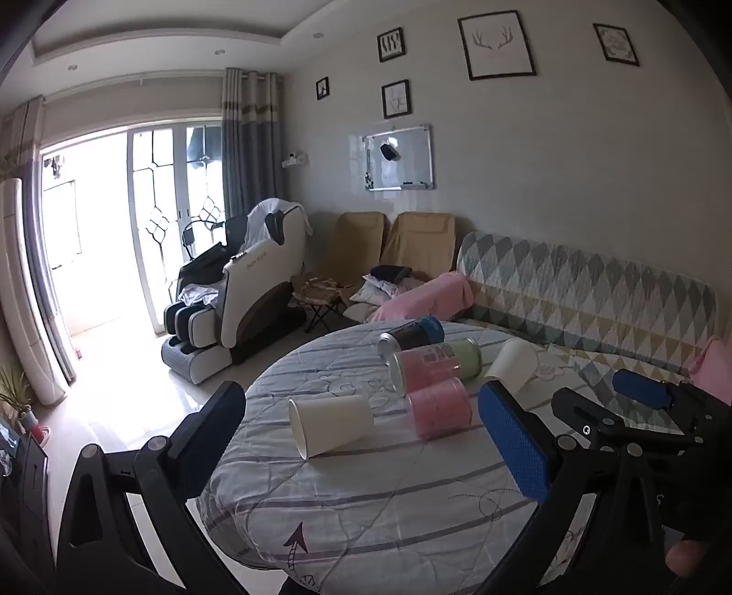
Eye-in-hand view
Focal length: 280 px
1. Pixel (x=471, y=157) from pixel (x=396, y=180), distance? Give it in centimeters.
Best guess: 58.4 centimeters.
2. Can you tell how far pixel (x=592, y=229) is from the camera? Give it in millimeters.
It's roughly 1051 millimeters from the lens.
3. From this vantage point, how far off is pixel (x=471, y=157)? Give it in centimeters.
142.2 centimeters.
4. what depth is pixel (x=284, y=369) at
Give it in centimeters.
That's 47.1 centimeters.
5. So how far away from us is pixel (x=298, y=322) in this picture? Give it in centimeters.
226.2 centimeters or so.
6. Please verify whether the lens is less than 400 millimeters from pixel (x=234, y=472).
yes
